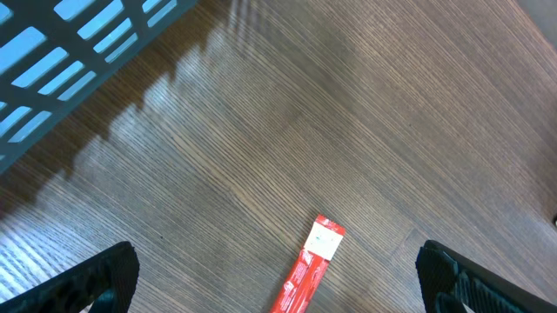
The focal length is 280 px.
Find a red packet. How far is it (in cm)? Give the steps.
Location: (327, 231)
Edge pixels: (295, 263), (322, 276)
Size in pixels = √((322 - 295)² + (276 - 263)²) = 30 px
Actual size ≈ 2.8 cm
Depth = focal length × actual size / size in pixels = 280 × 2.8 / 30 = 26.1 cm
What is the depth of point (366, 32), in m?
0.28
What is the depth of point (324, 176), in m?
0.27
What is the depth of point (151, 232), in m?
0.23
